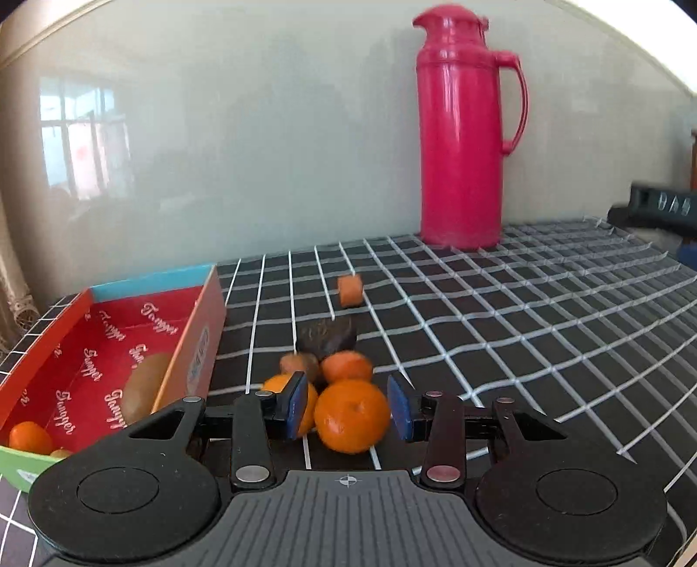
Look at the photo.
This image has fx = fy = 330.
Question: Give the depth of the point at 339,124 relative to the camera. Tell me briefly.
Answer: The point at 339,124 is at a depth of 18.0 inches.

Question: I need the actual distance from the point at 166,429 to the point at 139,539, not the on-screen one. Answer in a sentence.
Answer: The direct distance between the point at 166,429 and the point at 139,539 works out to 1.9 inches.

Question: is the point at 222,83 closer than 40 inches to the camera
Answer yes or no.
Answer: Yes.

